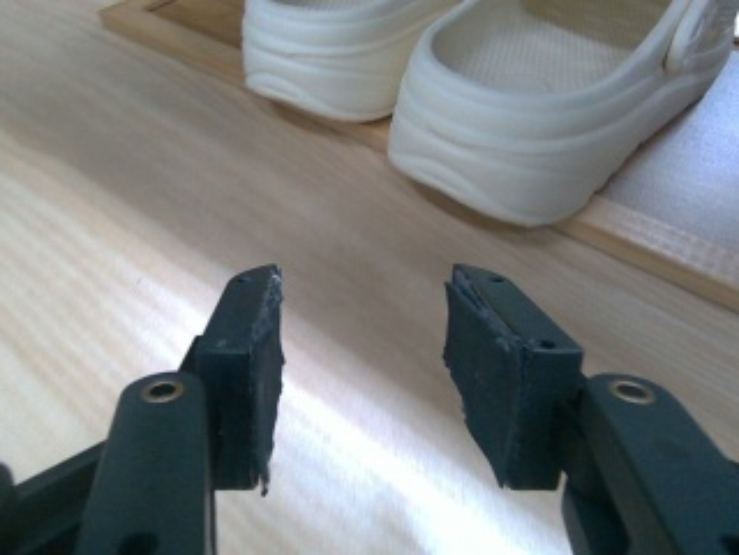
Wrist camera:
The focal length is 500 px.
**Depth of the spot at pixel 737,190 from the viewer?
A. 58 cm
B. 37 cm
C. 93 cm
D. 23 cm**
D.

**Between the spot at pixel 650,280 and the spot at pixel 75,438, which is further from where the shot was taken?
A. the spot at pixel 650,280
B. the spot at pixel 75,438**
A.

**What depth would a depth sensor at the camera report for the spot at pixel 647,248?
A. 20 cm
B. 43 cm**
A.

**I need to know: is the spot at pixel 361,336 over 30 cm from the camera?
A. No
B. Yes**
A.

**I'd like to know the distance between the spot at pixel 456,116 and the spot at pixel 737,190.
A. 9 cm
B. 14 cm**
B.

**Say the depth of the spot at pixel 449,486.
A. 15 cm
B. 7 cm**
A.

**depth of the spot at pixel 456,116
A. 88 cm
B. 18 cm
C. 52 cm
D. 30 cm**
B.

